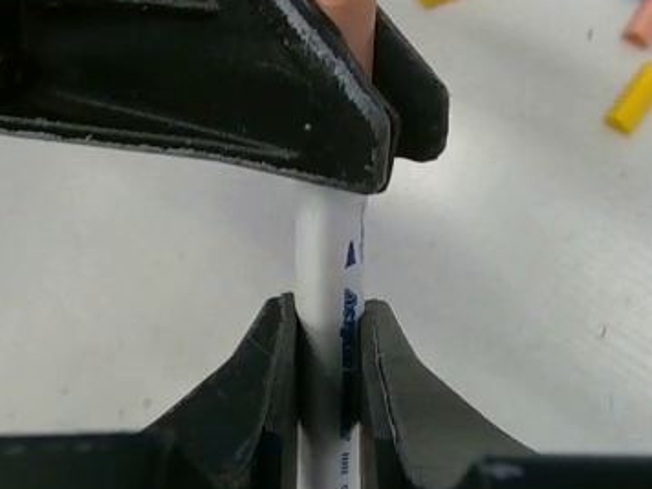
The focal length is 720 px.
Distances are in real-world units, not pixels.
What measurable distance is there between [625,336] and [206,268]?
19.3cm

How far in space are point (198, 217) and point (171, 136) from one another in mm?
252

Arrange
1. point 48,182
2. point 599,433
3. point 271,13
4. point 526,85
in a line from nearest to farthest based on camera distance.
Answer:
point 271,13, point 599,433, point 526,85, point 48,182

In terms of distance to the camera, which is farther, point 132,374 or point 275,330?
point 132,374

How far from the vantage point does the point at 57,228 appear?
395 millimetres

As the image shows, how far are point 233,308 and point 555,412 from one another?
0.152 meters

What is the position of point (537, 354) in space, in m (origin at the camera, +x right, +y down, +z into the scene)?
(0.086, 0.045, 0.296)

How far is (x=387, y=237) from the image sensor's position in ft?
1.073

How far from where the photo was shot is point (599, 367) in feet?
0.942

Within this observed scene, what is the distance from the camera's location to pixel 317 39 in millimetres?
99

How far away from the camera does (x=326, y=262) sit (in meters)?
0.118

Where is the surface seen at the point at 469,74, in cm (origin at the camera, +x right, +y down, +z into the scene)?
(6.6, -7.8, 32.7)

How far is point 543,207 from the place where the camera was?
306mm

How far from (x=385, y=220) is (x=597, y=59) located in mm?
117

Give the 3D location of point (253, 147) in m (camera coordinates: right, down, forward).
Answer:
(-0.011, -0.015, 0.110)

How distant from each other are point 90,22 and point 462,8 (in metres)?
0.254

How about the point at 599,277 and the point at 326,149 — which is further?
the point at 599,277

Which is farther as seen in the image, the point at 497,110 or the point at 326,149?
the point at 497,110

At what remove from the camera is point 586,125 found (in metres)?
0.305

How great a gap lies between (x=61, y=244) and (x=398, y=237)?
0.188 metres

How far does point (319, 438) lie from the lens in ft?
0.432

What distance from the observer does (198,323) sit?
35.4 centimetres

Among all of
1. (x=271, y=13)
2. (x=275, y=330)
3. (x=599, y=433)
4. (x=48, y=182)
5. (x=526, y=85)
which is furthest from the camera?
(x=48, y=182)
